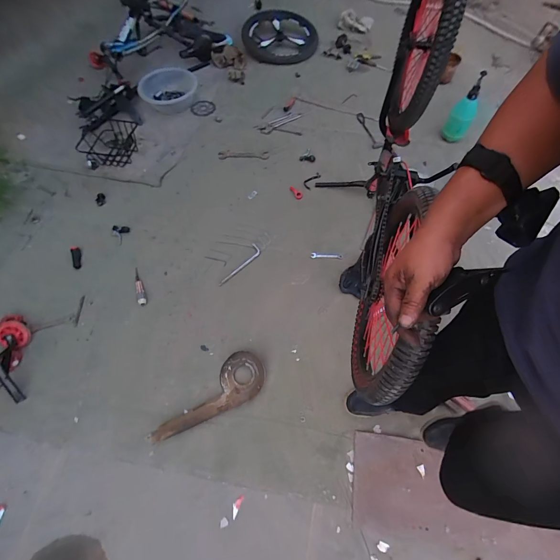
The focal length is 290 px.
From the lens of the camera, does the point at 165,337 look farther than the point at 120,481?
Yes

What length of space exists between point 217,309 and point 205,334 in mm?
107

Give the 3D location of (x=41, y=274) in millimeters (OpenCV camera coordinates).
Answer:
(-1005, -25, 1235)

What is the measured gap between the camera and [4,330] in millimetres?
1062

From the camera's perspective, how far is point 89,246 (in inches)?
51.42

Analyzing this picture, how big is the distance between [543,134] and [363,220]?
1.054 meters

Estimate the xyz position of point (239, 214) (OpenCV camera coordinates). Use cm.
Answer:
(-19.5, -31.3, 139.4)

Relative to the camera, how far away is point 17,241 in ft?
4.224

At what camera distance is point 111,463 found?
93.3cm

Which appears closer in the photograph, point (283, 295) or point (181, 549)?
point (181, 549)

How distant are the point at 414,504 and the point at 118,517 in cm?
88.9

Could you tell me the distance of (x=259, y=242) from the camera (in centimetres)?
134.0

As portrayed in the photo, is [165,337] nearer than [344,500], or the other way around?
[344,500]

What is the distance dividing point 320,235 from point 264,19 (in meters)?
1.422

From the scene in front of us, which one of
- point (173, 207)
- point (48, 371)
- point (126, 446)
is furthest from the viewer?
point (173, 207)

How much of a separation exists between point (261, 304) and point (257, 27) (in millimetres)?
1691

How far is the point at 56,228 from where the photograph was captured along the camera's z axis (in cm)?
133.9

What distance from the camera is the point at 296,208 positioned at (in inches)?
55.87

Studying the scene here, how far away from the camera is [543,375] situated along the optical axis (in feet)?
1.125

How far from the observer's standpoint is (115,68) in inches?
73.83

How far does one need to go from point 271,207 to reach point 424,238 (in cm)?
113.6

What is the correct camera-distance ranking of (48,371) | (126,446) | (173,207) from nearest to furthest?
(126,446) → (48,371) → (173,207)

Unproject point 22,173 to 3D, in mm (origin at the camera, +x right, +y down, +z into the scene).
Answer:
(-1328, -547, 1508)
